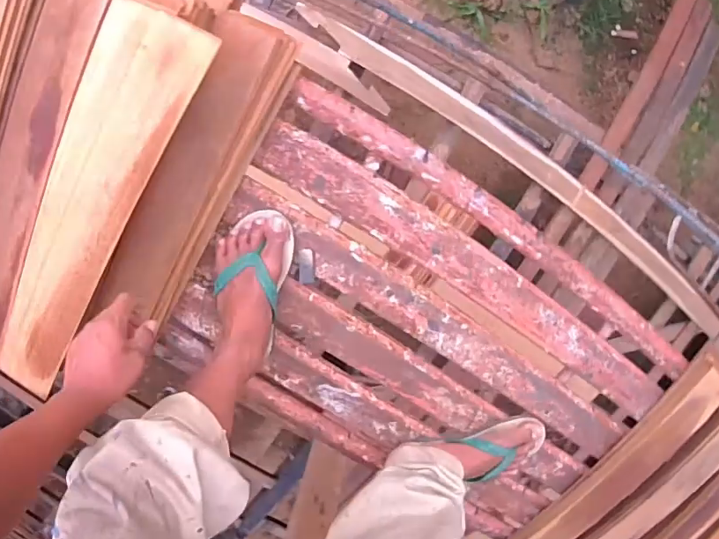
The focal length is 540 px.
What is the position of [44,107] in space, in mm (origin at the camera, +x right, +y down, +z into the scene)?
(-345, -191, 520)

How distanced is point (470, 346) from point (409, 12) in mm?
1475

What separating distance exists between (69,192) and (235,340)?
0.291 meters

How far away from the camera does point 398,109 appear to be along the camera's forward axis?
7.348 feet

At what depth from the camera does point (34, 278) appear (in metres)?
0.601

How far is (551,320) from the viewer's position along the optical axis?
2.432 feet

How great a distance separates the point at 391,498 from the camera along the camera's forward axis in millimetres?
673

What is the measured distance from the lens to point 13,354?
64.4 centimetres

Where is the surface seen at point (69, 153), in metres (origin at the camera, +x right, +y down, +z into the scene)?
(-0.320, -0.136, 0.538)

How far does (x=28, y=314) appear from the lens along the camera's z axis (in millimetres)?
621

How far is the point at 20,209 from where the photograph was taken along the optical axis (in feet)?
1.857

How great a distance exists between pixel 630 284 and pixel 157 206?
2.254m

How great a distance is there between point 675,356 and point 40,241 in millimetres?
895

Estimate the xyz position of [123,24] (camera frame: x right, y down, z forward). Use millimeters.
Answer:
(-228, -258, 480)

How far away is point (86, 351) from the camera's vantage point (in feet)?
1.617

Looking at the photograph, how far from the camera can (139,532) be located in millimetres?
382

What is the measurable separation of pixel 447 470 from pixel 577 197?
1453mm
